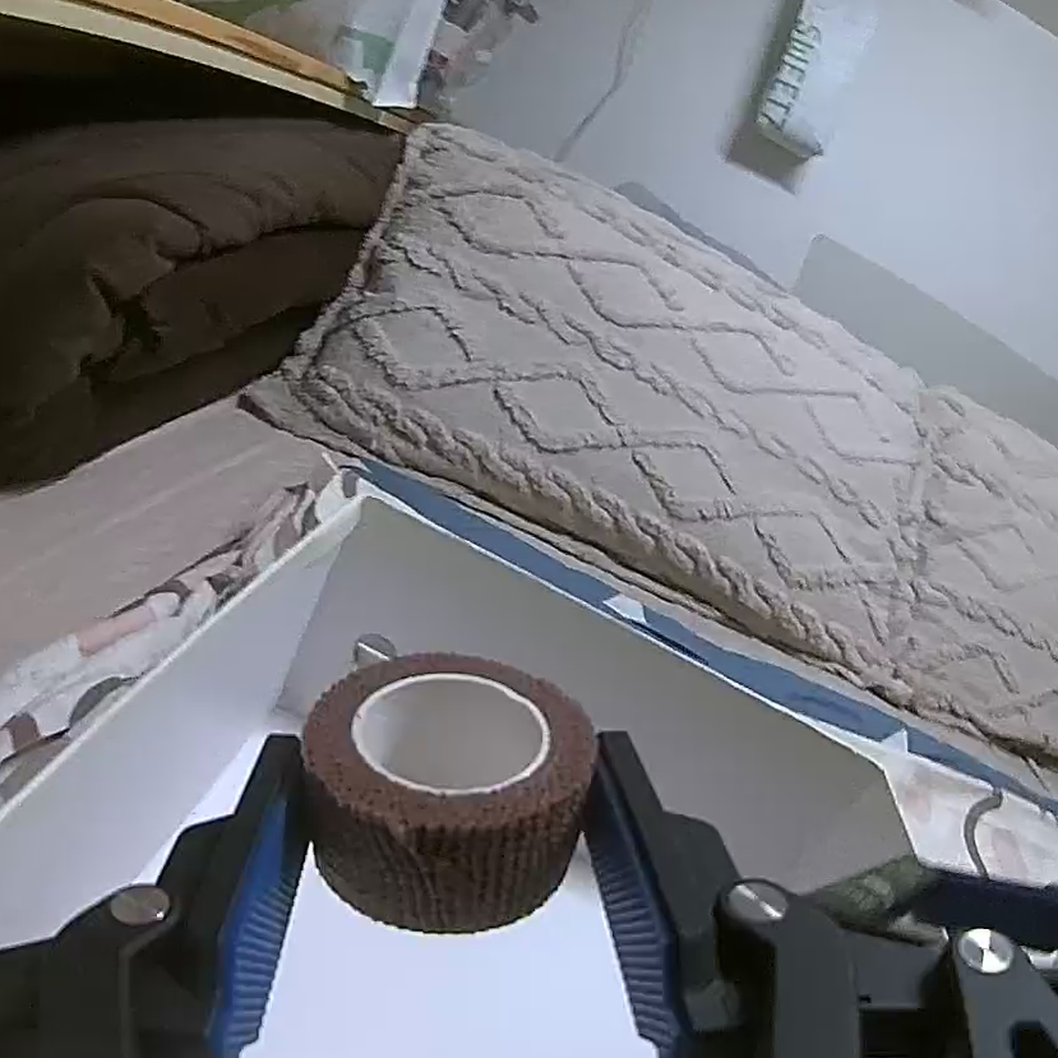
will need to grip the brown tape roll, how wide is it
Close to 3.8 cm.

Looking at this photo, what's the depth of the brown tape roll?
Roughly 11.7 cm from the viewpoint.

